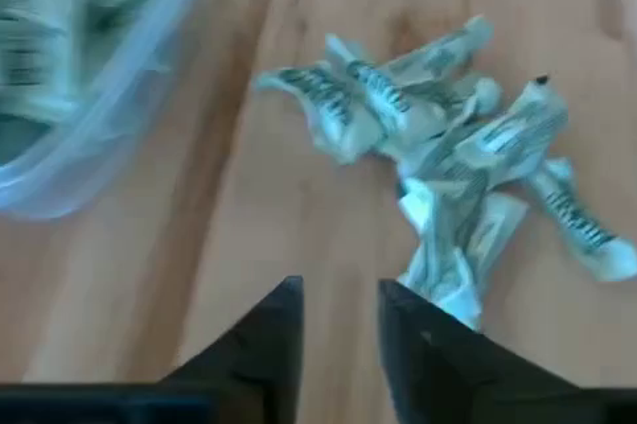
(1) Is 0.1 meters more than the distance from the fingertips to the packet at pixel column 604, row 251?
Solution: No.
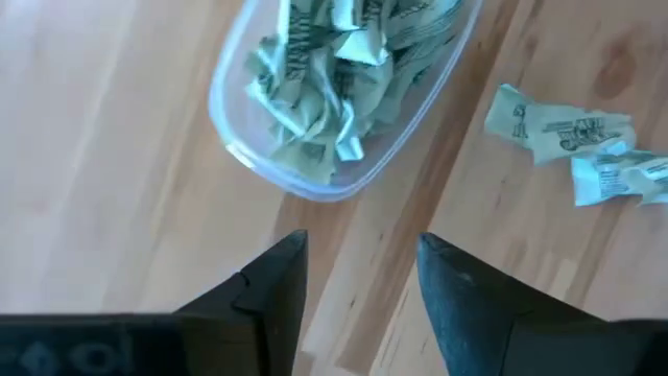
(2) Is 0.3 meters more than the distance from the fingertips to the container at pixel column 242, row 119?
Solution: Yes.
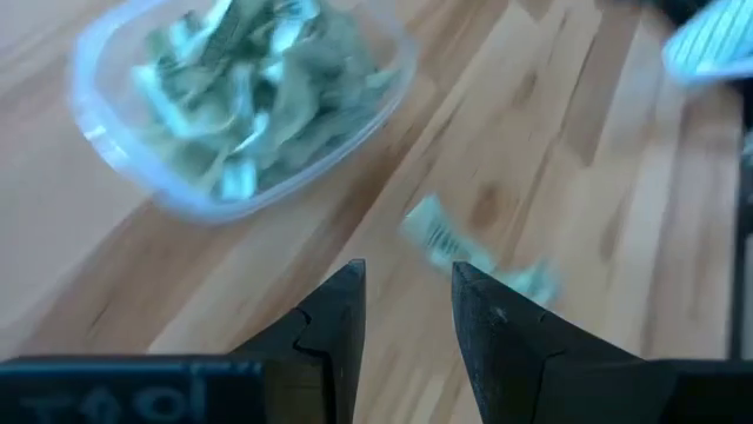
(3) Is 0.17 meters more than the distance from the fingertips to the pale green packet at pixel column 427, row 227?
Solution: Yes.
